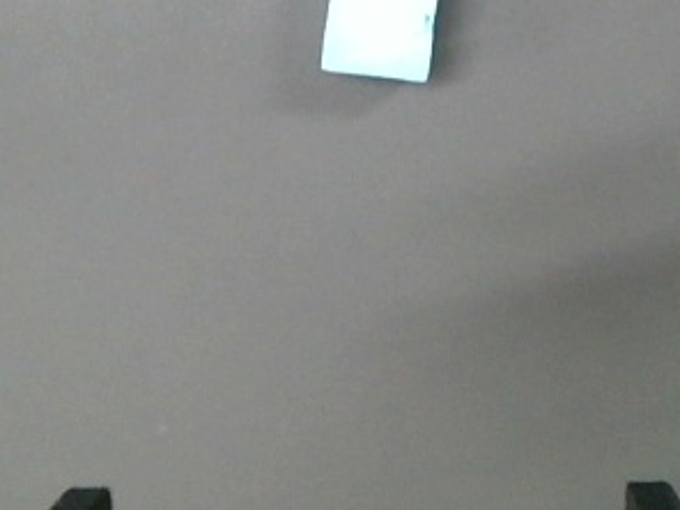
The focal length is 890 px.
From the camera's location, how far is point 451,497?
622 millimetres

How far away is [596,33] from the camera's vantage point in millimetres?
522

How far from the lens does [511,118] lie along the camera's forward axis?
0.541 meters

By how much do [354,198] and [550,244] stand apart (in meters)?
0.128

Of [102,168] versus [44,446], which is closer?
[102,168]

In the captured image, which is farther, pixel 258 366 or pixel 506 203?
pixel 258 366

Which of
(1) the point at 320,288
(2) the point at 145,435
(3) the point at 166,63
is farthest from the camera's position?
(2) the point at 145,435

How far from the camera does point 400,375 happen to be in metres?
0.598

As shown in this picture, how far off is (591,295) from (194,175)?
0.266m

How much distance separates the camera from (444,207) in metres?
0.562

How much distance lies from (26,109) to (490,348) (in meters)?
0.329

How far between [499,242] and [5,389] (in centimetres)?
34.2

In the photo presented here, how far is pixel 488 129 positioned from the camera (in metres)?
0.544

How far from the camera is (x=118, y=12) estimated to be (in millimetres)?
542

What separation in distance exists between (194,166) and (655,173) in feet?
0.952

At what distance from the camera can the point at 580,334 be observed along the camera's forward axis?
58.0cm

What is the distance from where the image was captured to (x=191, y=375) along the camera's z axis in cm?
60.9

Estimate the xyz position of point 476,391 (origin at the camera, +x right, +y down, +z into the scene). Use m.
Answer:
(0.093, 0.091, 0.597)

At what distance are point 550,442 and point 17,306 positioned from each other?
0.365m

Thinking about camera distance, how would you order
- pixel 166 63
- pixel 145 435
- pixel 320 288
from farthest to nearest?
pixel 145 435 > pixel 320 288 > pixel 166 63

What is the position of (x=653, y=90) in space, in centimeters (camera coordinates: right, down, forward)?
(19.4, -10.1, 52.9)

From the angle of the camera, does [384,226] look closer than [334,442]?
Yes

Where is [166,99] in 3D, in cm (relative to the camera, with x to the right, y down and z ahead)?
(-10.5, -9.6, 55.5)
